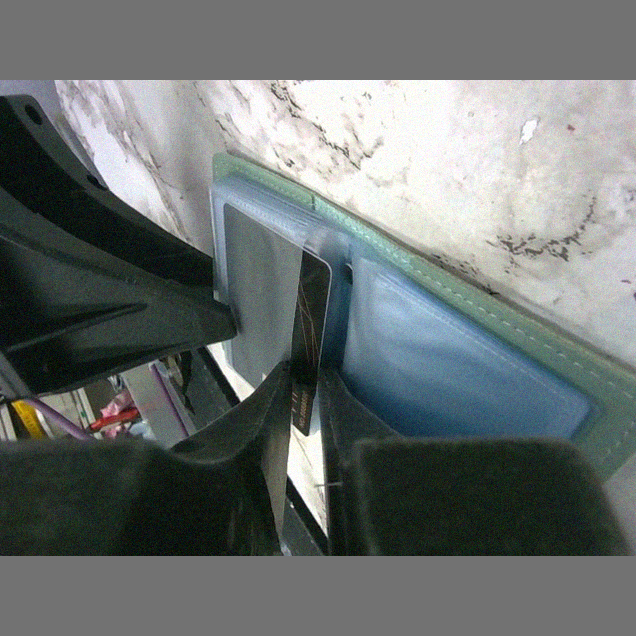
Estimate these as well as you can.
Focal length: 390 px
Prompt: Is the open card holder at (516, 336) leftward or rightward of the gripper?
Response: right

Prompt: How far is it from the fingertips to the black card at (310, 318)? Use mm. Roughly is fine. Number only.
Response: 30

